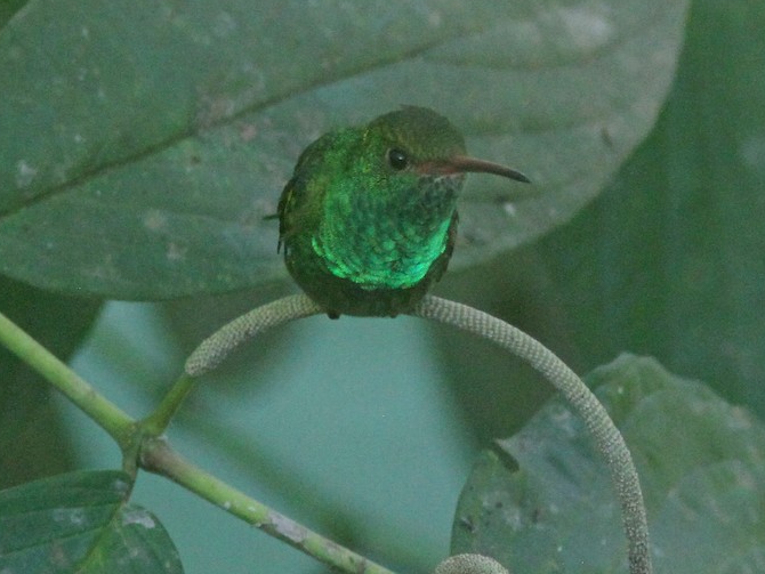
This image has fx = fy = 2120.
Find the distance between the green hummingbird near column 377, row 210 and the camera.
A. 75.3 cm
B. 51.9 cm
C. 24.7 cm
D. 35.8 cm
D
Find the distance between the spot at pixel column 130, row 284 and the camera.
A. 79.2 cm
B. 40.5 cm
B
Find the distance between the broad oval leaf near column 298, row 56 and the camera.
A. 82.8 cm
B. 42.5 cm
B
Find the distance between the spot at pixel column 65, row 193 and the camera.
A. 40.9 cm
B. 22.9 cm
A
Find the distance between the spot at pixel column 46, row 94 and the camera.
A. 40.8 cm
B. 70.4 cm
A
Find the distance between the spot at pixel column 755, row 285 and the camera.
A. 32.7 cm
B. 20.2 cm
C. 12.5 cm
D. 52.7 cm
D
